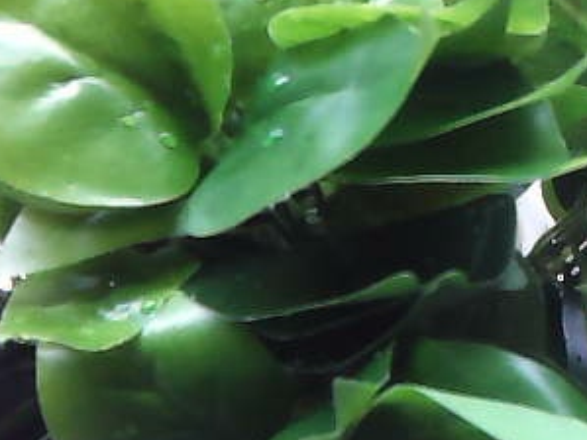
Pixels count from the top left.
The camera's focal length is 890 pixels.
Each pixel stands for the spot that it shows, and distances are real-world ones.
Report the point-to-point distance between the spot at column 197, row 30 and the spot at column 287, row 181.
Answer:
approx 4.5 cm
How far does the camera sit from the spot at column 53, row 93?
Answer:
The spot at column 53, row 93 sits about 17.1 cm away.
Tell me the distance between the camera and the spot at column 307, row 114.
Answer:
About 15.4 cm from the camera.
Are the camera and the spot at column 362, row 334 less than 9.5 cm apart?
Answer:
No
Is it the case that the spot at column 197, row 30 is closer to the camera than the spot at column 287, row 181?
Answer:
No
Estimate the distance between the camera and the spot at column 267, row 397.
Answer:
Roughly 16.8 cm.
